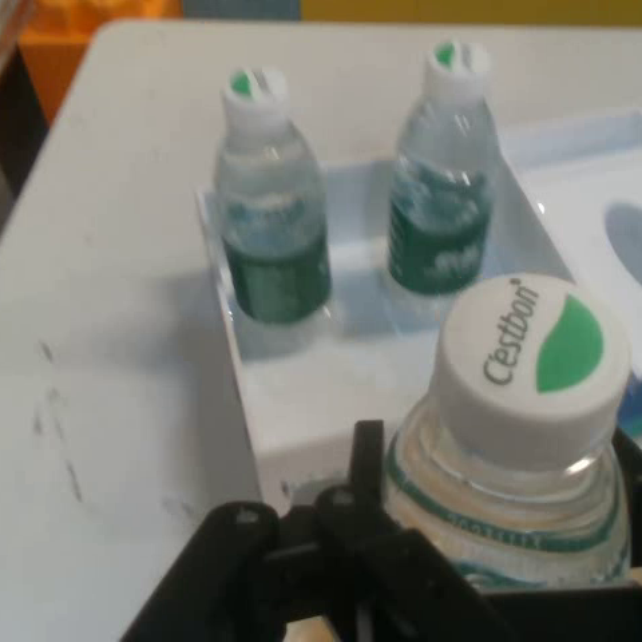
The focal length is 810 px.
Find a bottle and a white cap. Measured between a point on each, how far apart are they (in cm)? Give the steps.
Bottle: pixel (269, 186), depth ≈ 39.9 cm
White cap: pixel (530, 377), depth ≈ 13.8 cm
Difference in the image plane ≈ 10.0 cm
Depth difference = 39.9 - 13.8 = 26.1 cm
Distance = √(difference in the image plane² + depth difference²) = √(10.0² + 26.1²) = 28.0 cm
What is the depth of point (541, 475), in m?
0.147
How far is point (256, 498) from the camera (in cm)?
44.3
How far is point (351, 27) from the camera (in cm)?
73.3
